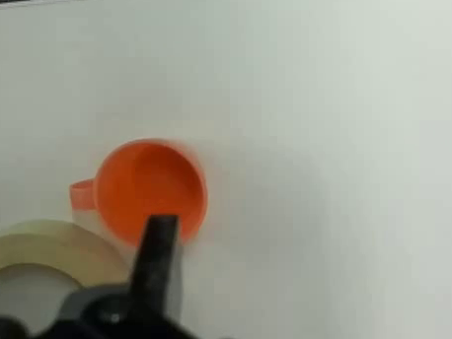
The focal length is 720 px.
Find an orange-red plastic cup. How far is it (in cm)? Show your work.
Location: (144, 184)
Edge pixels: (70, 196), (205, 188)
Span in the image = sqrt((205 - 70)^2 + (196 - 188)^2) = 135 px
Real span: about 7.6 cm
Depth = focal length * real span / span in the image = 720 * 7.6 / 135 = 40.5 cm
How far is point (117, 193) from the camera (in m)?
0.387
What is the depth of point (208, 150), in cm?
39.7
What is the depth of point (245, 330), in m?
0.412
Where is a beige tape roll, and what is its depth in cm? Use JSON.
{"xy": [43, 243], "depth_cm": 39.1}
